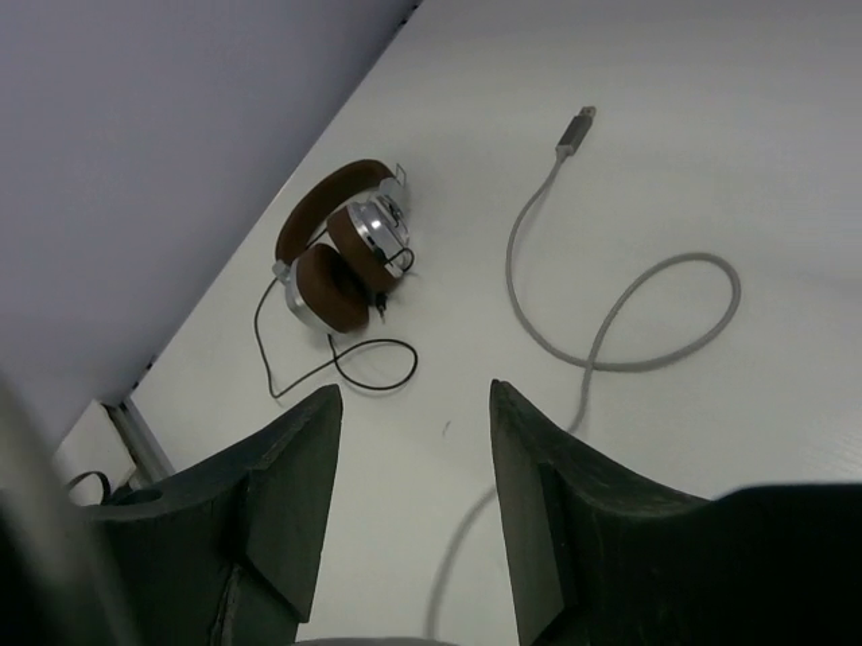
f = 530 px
Question: In this picture, the padded oblong earcup seen at [327, 283] is left of the gripper or right?
Answer: left

